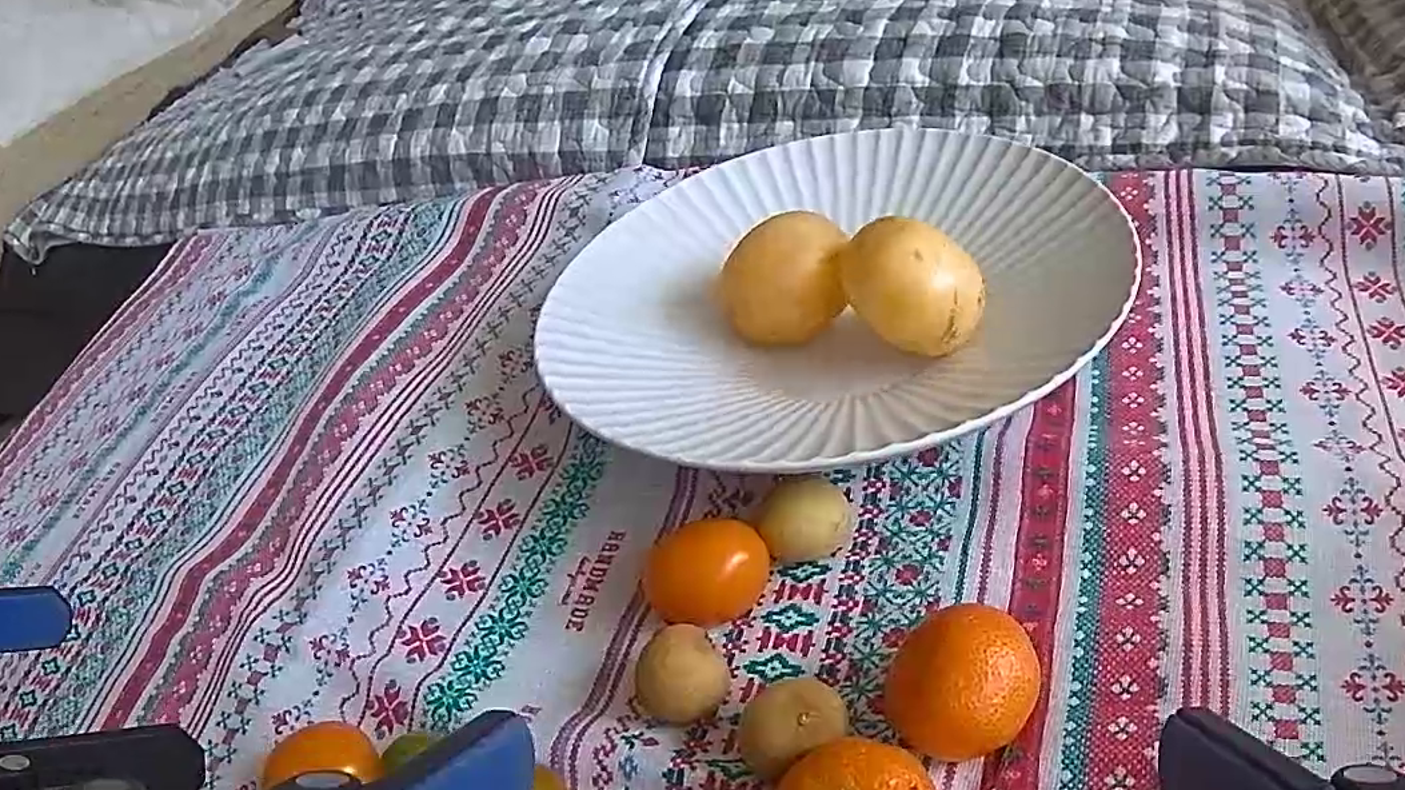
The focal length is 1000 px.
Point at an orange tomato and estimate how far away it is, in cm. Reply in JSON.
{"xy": [709, 571], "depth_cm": 27.1}
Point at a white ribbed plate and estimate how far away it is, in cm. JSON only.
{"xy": [635, 348], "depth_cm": 35.0}
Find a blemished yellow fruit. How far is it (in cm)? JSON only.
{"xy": [909, 276], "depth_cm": 32.4}
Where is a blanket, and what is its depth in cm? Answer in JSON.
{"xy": [302, 493], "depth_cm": 35.3}
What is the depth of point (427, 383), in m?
0.394
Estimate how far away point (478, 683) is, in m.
0.278
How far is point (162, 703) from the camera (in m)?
0.285
